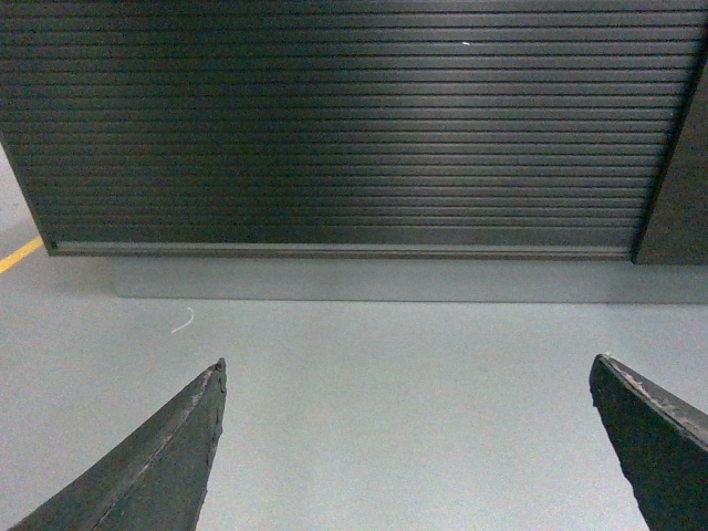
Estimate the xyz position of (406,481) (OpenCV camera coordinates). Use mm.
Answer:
(68, 326, 694)

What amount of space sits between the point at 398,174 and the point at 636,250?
533mm

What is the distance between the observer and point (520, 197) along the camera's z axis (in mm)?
898

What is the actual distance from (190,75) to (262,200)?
0.261 metres

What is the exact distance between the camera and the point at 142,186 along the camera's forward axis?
913 mm

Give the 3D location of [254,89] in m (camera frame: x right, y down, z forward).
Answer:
(-0.198, -0.340, 0.810)

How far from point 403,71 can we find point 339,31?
13.0cm

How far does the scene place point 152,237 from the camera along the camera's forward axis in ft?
3.187

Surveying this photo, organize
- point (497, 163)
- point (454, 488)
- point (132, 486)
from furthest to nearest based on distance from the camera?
point (497, 163) > point (454, 488) > point (132, 486)

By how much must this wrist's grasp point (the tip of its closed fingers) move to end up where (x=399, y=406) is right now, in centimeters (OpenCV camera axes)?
(5.9, 22.2, 72.0)

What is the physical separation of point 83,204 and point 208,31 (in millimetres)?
462

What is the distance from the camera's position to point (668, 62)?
775 mm

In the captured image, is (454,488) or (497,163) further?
(497,163)

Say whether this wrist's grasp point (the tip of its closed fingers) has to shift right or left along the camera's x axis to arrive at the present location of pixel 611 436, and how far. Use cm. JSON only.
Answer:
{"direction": "right", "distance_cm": 4.1}

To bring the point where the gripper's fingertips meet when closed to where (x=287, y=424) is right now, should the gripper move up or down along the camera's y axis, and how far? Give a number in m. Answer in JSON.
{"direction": "down", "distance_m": 0.243}

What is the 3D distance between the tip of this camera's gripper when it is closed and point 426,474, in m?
0.679

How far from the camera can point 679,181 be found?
867 millimetres

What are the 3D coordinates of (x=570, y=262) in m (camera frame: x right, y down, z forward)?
(0.474, -0.027, 1.015)

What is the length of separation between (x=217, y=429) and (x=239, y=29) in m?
0.830

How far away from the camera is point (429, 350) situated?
3.126ft

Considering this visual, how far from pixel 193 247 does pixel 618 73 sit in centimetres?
90.8

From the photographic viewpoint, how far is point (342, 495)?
0.674 m

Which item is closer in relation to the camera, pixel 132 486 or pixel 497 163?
pixel 132 486

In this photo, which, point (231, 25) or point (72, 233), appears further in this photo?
point (72, 233)

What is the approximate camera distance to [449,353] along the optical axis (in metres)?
0.946

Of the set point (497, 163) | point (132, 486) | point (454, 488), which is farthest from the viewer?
point (497, 163)

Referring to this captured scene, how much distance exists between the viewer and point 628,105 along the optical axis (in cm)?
81.1
